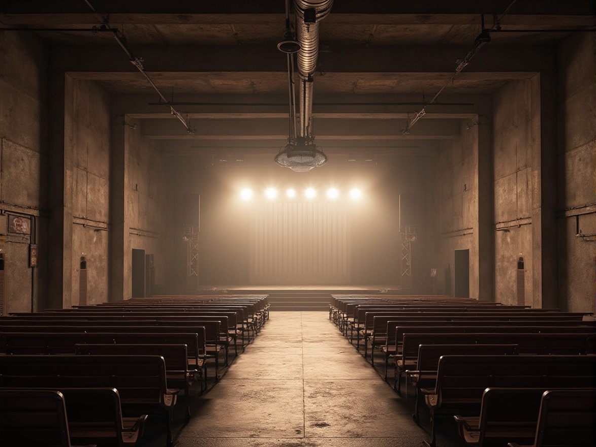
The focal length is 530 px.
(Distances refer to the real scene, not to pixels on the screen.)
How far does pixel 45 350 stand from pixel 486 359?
12.5 feet

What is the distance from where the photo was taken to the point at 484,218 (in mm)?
15396

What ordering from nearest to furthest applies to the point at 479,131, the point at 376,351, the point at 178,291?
1. the point at 376,351
2. the point at 479,131
3. the point at 178,291

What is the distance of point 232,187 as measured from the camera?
23.5 meters

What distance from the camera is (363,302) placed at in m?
10.4

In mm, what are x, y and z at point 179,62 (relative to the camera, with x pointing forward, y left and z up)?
(12001, 2710, 3677)

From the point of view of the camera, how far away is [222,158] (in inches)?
763

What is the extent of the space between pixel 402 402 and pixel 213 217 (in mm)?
18937

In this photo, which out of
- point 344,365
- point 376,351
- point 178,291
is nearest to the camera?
point 344,365

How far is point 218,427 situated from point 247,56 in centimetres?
931

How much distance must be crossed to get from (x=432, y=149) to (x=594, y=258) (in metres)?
10.9

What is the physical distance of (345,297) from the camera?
1312cm

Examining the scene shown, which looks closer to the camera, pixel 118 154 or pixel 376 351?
pixel 376 351

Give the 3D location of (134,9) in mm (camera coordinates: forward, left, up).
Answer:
(9439, 2923, 3830)

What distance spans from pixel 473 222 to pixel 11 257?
1226cm

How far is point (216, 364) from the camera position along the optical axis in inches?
252

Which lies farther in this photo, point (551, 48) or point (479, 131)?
point (479, 131)

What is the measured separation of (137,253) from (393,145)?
10194 millimetres

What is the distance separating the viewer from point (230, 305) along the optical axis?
9454mm

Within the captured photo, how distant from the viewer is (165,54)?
11994 millimetres

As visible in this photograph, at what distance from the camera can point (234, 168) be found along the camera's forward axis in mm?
21173

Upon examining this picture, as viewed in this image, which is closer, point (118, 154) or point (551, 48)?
point (551, 48)

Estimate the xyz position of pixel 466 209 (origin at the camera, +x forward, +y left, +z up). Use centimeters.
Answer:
(1689, -540, 45)
